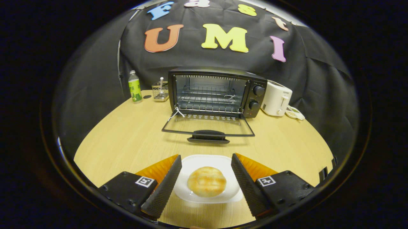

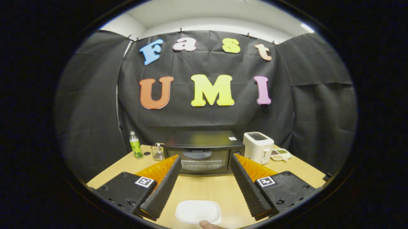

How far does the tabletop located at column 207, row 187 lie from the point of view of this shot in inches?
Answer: 13.6 in
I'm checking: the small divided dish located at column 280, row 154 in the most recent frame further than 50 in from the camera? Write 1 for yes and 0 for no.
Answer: 0
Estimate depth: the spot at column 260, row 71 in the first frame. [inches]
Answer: 25.2 in
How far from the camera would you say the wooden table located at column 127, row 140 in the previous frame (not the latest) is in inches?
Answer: 10.4 in
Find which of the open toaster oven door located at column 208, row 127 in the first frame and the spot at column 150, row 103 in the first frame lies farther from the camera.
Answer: the spot at column 150, row 103 in the first frame
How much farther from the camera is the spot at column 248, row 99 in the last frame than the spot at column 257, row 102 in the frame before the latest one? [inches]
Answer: 18.6 in
